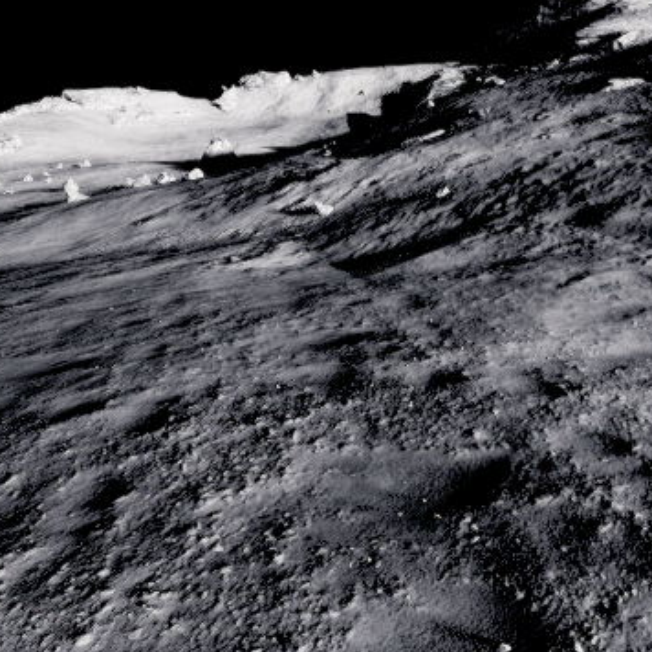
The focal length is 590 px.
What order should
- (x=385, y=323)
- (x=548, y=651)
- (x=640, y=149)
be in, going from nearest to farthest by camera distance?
(x=548, y=651) < (x=385, y=323) < (x=640, y=149)

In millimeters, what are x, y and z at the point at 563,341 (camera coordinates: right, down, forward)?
(3014, 109, 8335)

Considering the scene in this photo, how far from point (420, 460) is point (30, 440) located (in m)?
3.76

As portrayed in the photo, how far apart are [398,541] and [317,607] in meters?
0.79

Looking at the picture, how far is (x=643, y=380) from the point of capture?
22.9 feet

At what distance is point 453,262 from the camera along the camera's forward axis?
1393cm

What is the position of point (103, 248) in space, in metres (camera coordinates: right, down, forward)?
(-9.08, -3.18, 22.65)

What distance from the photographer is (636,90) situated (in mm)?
35181

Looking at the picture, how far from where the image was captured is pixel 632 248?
44.9ft

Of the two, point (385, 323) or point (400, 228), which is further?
point (400, 228)

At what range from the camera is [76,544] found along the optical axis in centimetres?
417

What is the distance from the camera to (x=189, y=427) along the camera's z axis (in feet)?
19.5

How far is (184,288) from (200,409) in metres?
7.58

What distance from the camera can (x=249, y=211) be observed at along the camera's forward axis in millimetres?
25428

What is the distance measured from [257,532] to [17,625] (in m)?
1.57

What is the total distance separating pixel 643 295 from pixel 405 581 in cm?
816

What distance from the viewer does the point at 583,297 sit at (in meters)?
10.2

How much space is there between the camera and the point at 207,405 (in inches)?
255

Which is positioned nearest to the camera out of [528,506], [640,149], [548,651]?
[548,651]

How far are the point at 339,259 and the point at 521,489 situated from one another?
1317 centimetres

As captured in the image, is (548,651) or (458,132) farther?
(458,132)

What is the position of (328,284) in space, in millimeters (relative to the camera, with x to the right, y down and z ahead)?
(4, -966, 12895)

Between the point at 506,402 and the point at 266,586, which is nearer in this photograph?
the point at 266,586
